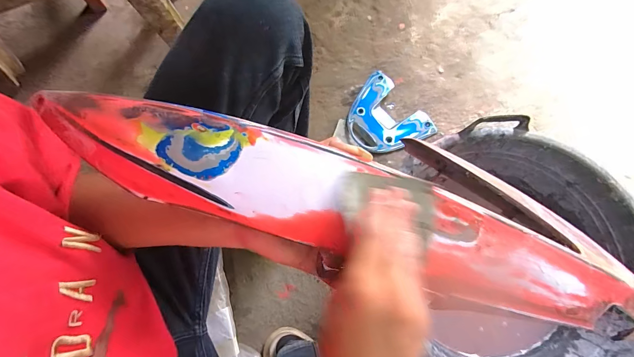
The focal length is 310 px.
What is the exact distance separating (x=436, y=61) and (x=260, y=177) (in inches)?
29.11

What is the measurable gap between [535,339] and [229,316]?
567 millimetres

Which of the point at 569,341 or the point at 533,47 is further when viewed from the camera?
the point at 533,47

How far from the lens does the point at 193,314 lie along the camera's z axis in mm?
378

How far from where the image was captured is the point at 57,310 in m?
0.23

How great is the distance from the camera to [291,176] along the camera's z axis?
0.25m

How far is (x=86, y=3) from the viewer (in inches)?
32.46

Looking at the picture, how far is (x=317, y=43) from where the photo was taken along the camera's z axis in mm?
827

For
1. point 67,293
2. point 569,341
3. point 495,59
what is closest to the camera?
point 67,293

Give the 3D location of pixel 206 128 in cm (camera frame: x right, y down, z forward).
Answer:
(-9.1, -4.1, 25.2)

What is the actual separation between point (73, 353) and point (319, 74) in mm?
717

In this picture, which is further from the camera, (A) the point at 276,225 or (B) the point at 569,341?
(B) the point at 569,341

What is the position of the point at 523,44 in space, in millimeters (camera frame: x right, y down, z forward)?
(559, -364, 829)

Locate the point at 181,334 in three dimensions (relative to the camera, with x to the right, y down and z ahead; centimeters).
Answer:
(-16.1, 18.5, 36.5)

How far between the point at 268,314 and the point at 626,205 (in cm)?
68.9

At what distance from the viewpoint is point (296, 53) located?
32.1 cm

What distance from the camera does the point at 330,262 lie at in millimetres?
257

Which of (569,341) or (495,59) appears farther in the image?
(495,59)

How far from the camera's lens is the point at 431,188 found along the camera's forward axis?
278mm

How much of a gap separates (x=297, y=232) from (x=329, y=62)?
660mm

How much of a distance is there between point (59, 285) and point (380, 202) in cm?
26.1

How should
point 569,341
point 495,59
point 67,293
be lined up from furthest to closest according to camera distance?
1. point 495,59
2. point 569,341
3. point 67,293

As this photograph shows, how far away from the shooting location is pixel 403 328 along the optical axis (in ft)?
0.65
